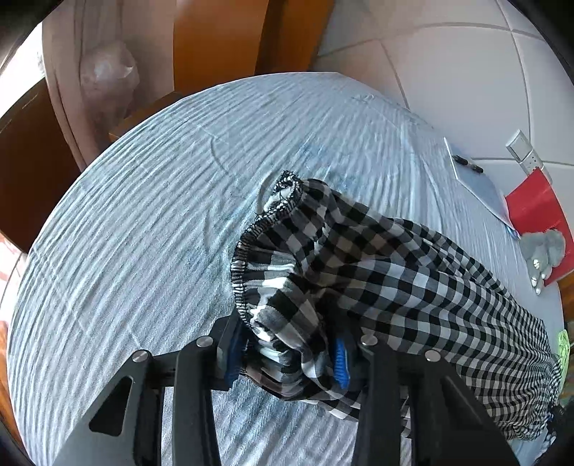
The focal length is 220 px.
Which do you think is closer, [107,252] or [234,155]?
[107,252]

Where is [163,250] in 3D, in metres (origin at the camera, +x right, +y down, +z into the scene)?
(-0.081, 0.007, 0.136)

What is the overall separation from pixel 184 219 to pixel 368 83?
629 mm

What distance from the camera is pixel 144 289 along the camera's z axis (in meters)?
0.122

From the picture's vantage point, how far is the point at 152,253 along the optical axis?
0.133m

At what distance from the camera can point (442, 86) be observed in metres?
0.378

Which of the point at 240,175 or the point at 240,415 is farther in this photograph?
the point at 240,175

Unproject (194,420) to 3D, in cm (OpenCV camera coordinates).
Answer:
(-2.3, 4.8, 4.1)

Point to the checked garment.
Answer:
(412, 272)

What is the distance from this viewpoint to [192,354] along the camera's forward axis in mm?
66

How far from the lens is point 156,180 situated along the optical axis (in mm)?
160

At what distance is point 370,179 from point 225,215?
0.149 m

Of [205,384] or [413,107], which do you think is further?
[413,107]

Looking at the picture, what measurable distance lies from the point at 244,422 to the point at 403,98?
0.733 meters

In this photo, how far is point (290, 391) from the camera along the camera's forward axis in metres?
0.087

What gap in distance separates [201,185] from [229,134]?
0.072 metres

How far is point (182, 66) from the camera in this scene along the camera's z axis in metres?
0.472

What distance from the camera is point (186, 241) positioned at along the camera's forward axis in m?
0.142
